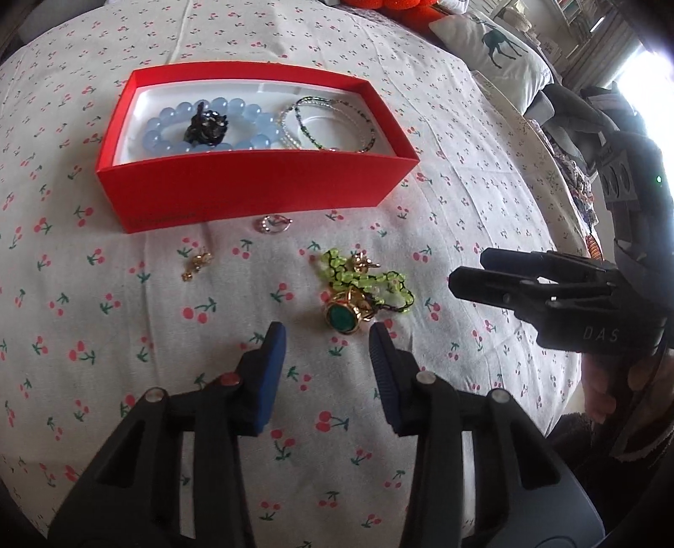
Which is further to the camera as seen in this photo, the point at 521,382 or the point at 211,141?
the point at 521,382

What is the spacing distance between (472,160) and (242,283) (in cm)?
32.9

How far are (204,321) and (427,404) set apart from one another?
10.9 centimetres

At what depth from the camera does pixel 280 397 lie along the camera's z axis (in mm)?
119

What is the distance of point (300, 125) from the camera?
144 mm

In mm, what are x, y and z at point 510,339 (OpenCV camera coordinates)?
(171, 69, 189)

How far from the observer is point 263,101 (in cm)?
14.5

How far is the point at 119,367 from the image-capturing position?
91 millimetres

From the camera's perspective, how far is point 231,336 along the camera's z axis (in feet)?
0.406

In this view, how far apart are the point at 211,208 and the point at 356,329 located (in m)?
0.104

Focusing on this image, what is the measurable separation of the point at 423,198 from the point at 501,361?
0.159 metres

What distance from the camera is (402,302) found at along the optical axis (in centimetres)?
16.7

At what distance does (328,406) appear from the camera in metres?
0.124

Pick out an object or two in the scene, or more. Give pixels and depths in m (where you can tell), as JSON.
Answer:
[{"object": "red box", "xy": [252, 186], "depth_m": 0.126}, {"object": "green bead strand", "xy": [366, 280]}, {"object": "sheet", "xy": [126, 328], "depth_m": 0.101}, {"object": "silver ring", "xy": [274, 223]}, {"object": "green ring", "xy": [342, 314]}, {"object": "black clip", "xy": [206, 126], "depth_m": 0.109}]

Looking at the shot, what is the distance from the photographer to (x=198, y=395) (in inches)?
2.79

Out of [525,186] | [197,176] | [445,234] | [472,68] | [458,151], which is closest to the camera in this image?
[197,176]

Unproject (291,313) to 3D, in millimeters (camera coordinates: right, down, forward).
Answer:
(-19, 26, 140)
